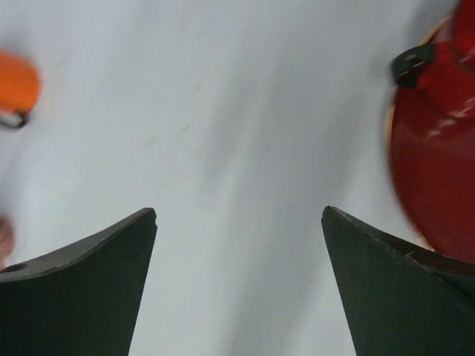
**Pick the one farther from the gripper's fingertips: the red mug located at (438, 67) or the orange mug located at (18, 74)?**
orange mug

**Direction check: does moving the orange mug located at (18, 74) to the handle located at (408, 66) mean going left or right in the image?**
right

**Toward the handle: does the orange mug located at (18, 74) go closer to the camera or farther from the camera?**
closer

